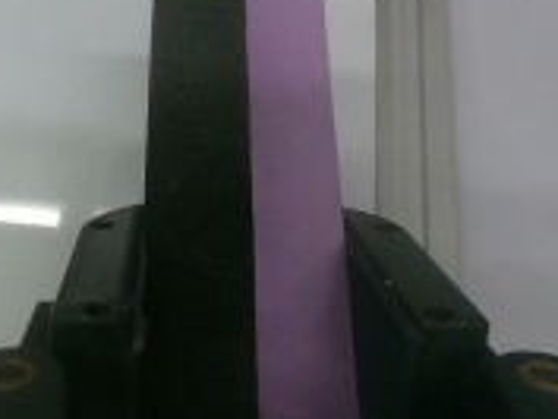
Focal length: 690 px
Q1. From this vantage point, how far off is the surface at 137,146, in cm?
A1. about 16.0 cm

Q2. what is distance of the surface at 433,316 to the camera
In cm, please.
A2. about 7.8 cm

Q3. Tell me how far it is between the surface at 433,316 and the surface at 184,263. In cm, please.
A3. about 3.3 cm

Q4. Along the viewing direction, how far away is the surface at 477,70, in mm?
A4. about 189 mm

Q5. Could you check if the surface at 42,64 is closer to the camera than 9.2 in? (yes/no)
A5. yes

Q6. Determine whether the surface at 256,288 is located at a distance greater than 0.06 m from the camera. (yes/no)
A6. yes

